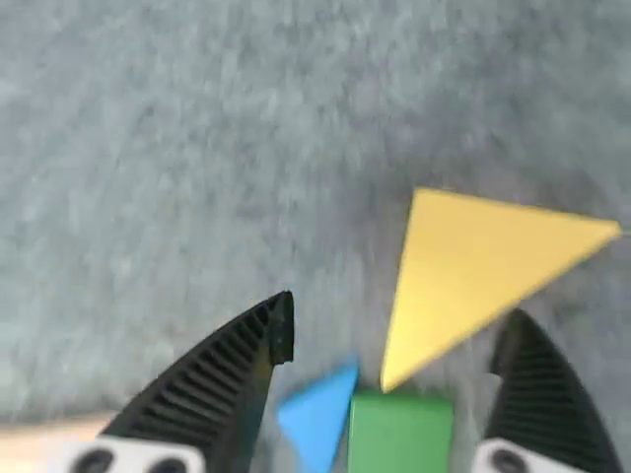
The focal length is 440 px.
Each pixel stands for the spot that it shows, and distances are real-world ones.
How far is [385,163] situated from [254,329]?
8.2 centimetres

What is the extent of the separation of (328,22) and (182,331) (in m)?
0.13

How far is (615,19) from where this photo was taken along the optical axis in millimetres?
158

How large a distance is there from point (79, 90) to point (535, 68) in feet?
0.55

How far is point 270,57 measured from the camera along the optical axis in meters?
0.16

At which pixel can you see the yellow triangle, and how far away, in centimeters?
(473,271), 16.1 centimeters

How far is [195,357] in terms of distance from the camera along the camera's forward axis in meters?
0.10

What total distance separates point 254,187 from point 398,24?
0.08 metres

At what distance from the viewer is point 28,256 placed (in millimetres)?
169

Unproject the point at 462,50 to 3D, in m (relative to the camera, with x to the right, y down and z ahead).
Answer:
(0.049, -0.067, 0.160)

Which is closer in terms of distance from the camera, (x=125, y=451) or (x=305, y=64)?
(x=125, y=451)

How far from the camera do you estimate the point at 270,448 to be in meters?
0.17

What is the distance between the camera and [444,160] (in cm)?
16.2

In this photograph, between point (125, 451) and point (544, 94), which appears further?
point (544, 94)

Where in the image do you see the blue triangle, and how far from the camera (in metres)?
[320, 418], 0.161 metres

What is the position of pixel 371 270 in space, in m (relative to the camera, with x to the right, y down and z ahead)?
(0.017, 0.012, 0.165)

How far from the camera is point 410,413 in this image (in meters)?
0.16

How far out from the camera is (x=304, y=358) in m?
0.17
